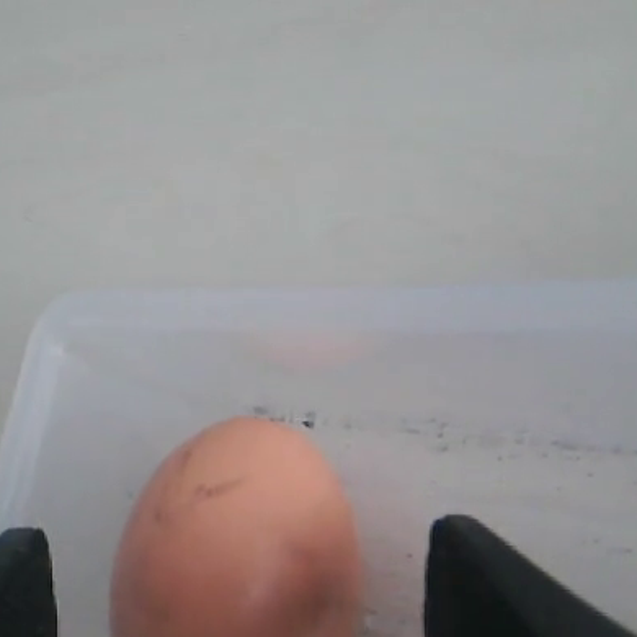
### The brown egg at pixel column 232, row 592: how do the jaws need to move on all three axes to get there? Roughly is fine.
1 millimeter left; 2 millimeters down; 1 millimeter forward

